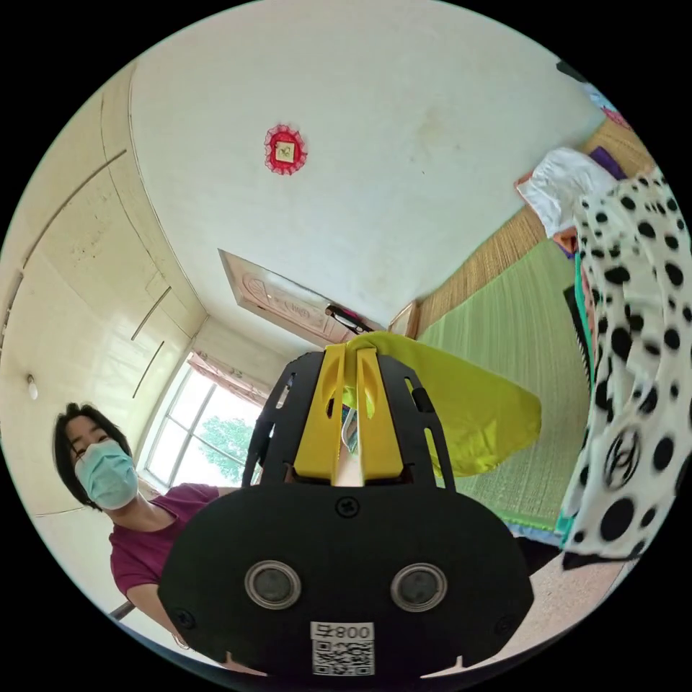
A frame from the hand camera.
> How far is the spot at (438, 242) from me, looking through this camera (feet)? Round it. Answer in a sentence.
Along the camera's viewing axis, the spot at (438, 242) is 3 ft out.
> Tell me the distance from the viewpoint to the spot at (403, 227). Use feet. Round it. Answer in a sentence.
The spot at (403, 227) appears at a camera distance of 3 ft.
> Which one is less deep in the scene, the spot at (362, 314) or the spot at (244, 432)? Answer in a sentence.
Of the spot at (362, 314) and the spot at (244, 432), the one in front from the camera's view is the spot at (362, 314).
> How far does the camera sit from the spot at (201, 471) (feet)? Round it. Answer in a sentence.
The depth of the spot at (201, 471) is 10 ft.
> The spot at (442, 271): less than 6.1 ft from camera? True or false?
true
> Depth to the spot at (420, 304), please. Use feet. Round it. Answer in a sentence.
From where the picture was taken, the spot at (420, 304) is about 5 ft away.
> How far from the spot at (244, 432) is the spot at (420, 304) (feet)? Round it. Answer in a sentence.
The Euclidean distance from the spot at (420, 304) to the spot at (244, 432) measures 13 ft.
